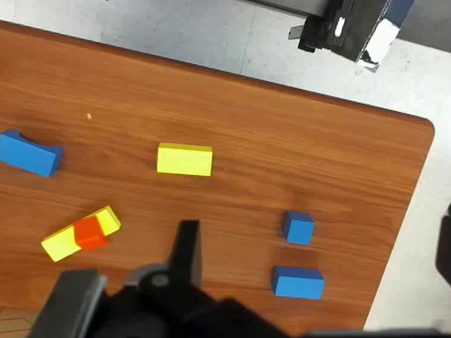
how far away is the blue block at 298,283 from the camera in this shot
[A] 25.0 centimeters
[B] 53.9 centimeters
B
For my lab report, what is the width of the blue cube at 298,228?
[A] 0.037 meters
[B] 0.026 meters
A
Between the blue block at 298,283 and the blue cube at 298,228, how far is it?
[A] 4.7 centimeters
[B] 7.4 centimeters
B
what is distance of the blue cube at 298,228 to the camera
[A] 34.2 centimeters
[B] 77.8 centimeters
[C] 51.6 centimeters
C
